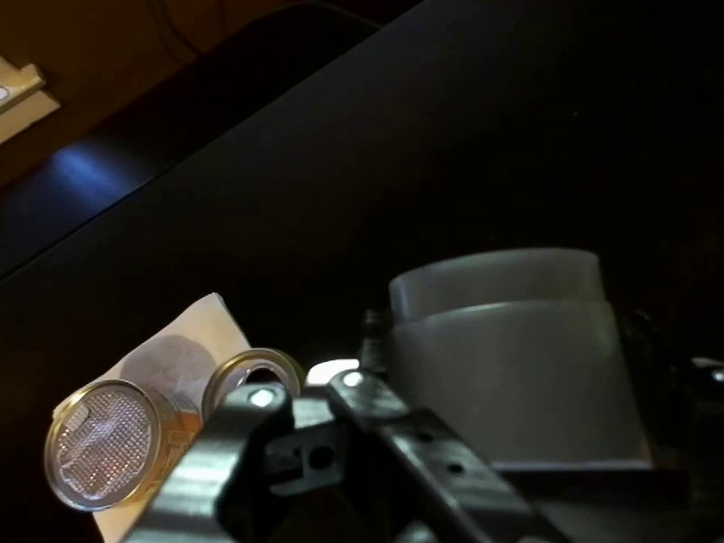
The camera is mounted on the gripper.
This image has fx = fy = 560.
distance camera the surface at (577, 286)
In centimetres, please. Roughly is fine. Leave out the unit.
14
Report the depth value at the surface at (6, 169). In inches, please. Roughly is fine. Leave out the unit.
45
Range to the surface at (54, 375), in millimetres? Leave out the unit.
519
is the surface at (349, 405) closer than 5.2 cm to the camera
Nope
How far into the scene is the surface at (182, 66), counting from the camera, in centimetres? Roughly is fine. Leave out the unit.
112
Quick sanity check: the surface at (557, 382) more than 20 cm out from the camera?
Nope
